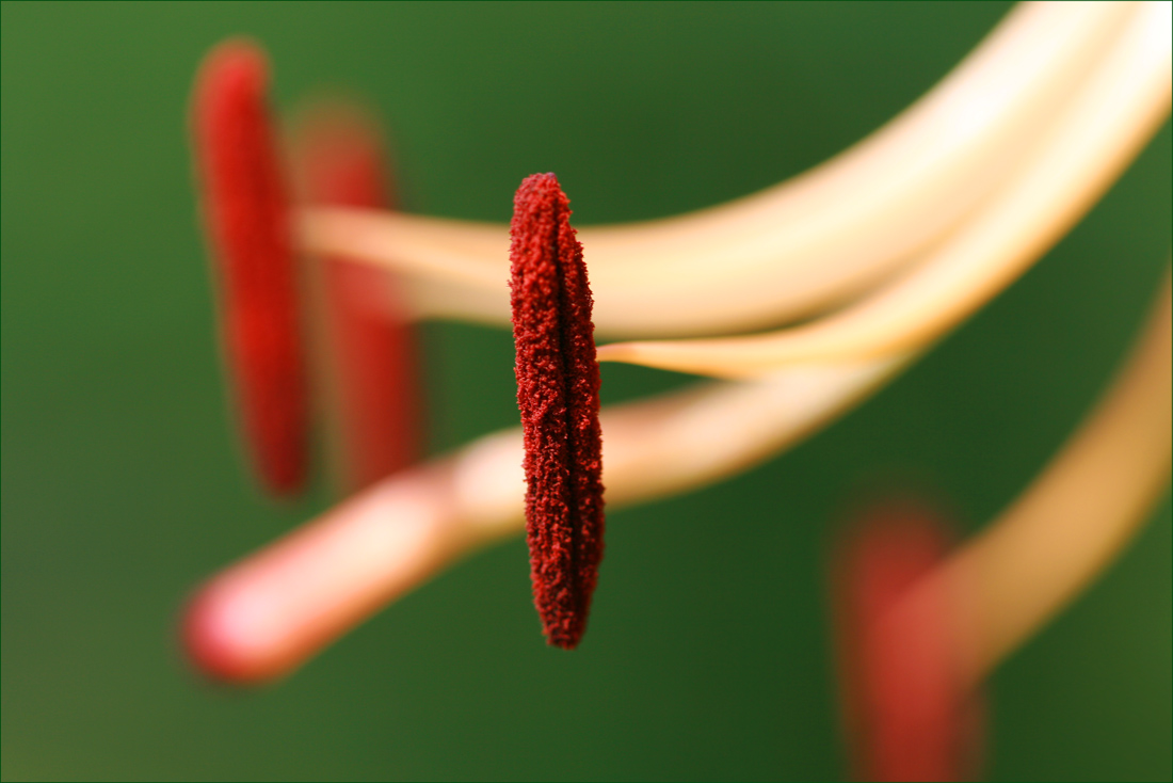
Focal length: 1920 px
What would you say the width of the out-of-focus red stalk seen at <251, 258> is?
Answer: ~0.3 centimeters.
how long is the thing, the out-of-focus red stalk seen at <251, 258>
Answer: ~2.0 centimeters.
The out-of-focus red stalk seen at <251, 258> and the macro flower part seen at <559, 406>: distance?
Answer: ~2.1 centimeters.
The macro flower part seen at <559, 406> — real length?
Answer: ~1.7 centimeters.
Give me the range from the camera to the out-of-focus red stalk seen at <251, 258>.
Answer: ~8.3 centimeters.
